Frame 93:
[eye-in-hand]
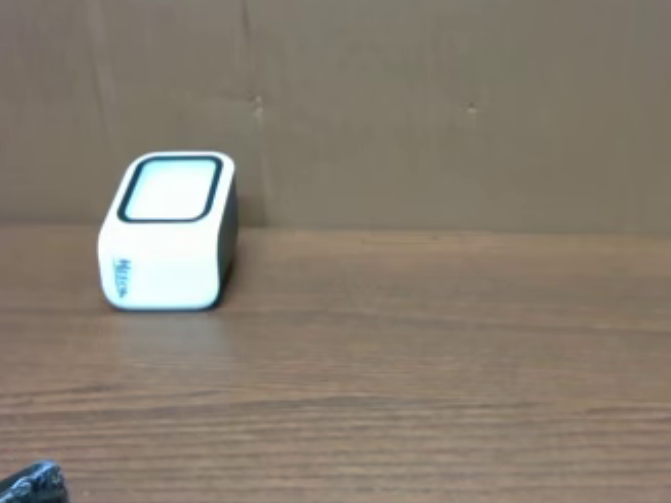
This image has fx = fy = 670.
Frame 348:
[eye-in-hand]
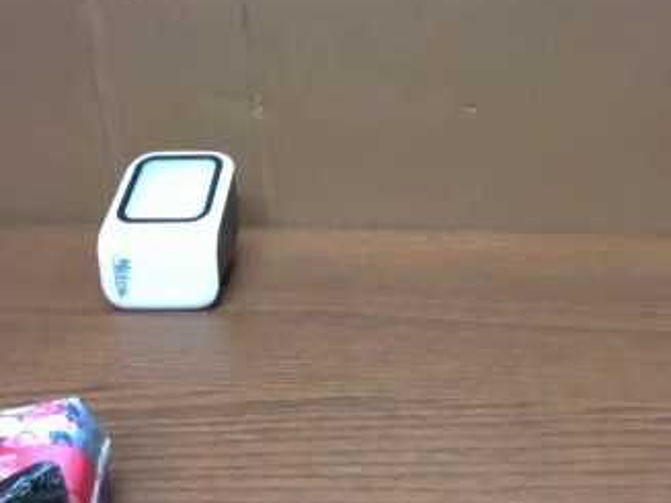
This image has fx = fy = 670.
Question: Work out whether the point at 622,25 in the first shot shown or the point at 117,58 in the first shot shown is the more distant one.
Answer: point at 117,58 in the first shot shown

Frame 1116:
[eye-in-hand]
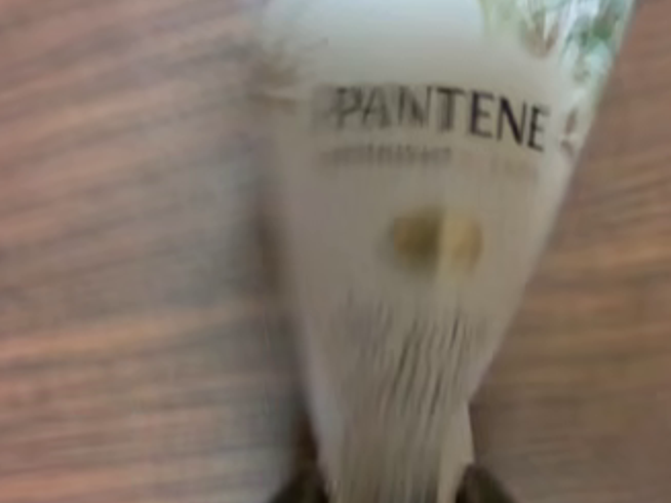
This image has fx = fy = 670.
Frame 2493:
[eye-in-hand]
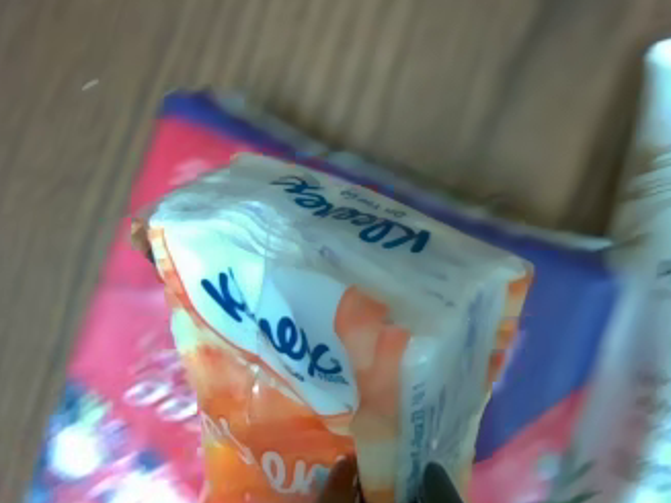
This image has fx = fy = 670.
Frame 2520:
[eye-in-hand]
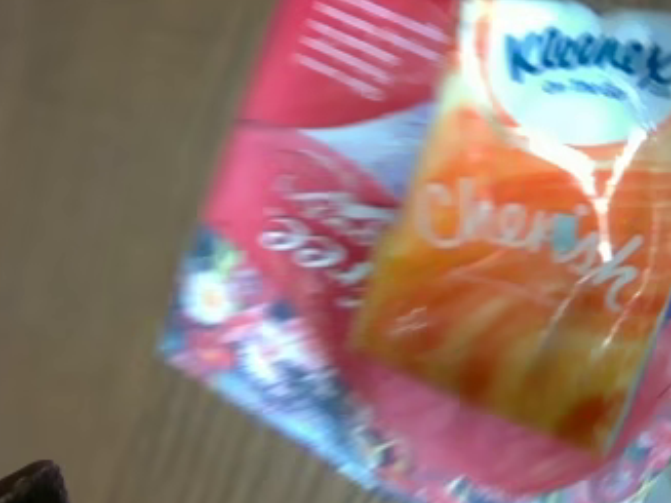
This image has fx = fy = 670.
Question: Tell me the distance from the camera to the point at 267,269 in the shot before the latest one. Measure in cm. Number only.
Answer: 9.4

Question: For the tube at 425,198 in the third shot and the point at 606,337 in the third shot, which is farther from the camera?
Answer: point at 606,337 in the third shot

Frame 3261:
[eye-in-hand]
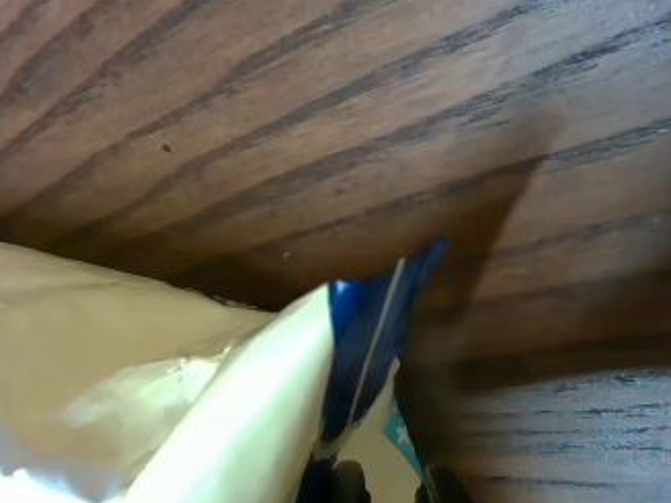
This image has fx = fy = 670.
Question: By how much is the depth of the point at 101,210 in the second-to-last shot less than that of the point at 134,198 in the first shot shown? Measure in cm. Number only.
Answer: 28.9

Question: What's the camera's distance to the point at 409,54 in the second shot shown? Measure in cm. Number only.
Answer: 57.2

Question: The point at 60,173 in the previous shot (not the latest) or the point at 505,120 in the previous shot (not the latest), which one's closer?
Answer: point at 505,120 in the previous shot (not the latest)

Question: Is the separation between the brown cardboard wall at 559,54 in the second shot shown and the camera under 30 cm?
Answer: Nope

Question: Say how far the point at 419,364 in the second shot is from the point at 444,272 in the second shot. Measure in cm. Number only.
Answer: 13.7

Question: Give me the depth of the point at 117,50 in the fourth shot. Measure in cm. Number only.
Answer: 23.5

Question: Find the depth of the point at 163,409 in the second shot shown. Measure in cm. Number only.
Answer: 40.8

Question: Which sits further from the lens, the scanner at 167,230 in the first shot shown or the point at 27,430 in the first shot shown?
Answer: scanner at 167,230 in the first shot shown

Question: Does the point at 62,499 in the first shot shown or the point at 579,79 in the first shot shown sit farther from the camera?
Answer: point at 579,79 in the first shot shown

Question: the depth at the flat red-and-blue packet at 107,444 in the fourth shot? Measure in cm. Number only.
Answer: 17.1

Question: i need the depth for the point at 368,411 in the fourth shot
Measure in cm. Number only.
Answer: 8.2

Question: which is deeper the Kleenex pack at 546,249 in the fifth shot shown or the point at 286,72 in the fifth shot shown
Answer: point at 286,72 in the fifth shot shown

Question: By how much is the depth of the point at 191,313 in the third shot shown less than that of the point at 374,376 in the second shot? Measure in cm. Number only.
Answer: 27.3

